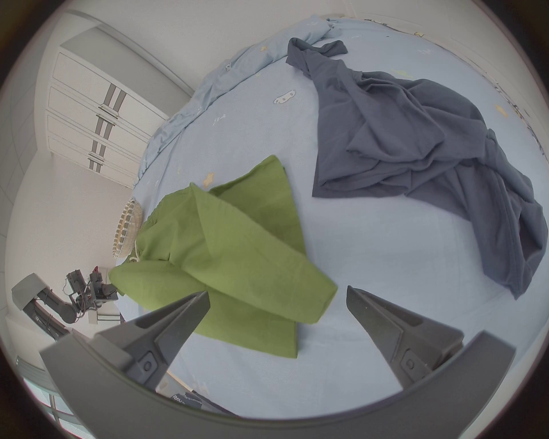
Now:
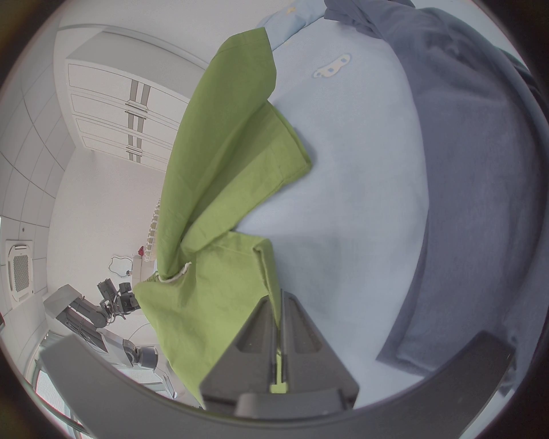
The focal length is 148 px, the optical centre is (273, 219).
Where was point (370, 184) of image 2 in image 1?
[297, 144]
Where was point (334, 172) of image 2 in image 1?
[282, 143]
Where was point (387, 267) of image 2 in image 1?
[307, 167]
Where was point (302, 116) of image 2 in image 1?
[266, 123]
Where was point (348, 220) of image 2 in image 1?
[289, 158]
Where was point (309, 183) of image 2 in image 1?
[270, 149]
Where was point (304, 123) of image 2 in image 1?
[267, 126]
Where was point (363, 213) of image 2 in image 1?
[295, 154]
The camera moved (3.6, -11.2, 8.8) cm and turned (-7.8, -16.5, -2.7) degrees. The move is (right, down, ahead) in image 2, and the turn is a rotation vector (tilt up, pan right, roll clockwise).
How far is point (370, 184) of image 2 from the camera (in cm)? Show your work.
Same point in image 1: (297, 144)
Lens distortion: too large to triangulate
Estimated depth ≈ 7.8 cm
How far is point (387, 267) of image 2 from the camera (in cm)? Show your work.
Same point in image 1: (307, 167)
Lens distortion: too large to triangulate
Estimated depth ≈ 6.4 cm
